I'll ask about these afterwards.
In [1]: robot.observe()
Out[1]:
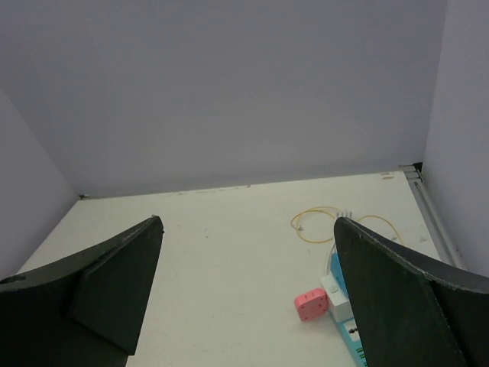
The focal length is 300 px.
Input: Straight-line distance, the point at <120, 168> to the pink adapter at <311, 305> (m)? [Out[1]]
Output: They're about 0.788 m apart.
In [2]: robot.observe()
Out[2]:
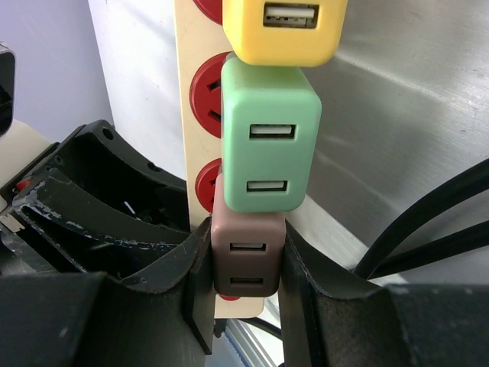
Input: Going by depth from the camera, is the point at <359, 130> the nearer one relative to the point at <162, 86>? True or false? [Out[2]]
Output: true
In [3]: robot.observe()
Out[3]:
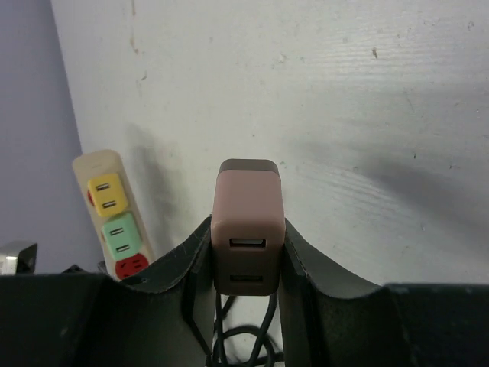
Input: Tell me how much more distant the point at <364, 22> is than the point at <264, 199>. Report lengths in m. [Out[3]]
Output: Around 0.036 m deeper.
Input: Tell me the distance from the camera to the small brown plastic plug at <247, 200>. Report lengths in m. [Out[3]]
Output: The small brown plastic plug at <247, 200> sits about 0.110 m away.
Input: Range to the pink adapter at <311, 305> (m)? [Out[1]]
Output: About 0.518 m.
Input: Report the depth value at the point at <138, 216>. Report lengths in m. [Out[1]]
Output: Maybe 0.939 m.
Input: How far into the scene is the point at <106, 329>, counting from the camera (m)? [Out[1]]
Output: Estimated at 0.093 m.
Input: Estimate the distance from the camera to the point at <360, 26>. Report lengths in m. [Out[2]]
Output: About 0.108 m from the camera.
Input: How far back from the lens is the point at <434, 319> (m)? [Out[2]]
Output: It's 0.031 m away.
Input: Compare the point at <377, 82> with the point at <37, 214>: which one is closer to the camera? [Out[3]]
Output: The point at <377, 82> is in front.
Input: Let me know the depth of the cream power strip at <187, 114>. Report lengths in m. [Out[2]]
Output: Approximately 0.127 m.
